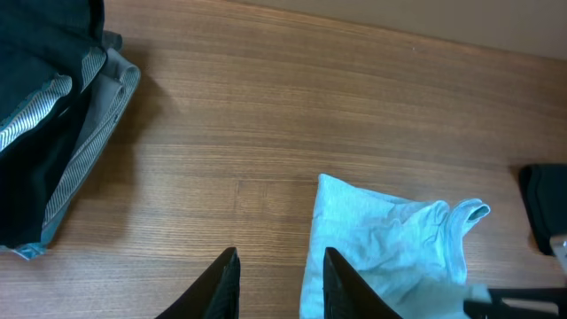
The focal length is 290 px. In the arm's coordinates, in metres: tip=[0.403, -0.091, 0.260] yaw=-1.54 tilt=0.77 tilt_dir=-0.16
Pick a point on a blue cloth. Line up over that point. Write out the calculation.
Blue cloth: at (396, 235)
Where the gripper would land: (242, 252)
Gap right in the image: about 0.179 m
Gap up in the image: about 0.021 m
Image right, in the arm's axes = (cos(yaw), sin(yaw)) = (cos(-1.54), sin(-1.54)) = (0.031, -1.000)
Image up, in the arm's axes = (-sin(yaw), cos(yaw)) = (1.000, 0.031)
Move = gap right * image right + gap up * image up = 0.179 * (0.031, -1.000) + 0.021 * (1.000, 0.031) = (0.027, -0.178) m
Target = tip + move = (0.403, -0.091) + (0.027, -0.178) = (0.430, -0.269) m
Length of the move = sqrt(0.027^2 + (-0.178)^2) = 0.180 m
Lined up before the move (within 0.02 m)? 0.180 >= 0.02, so no
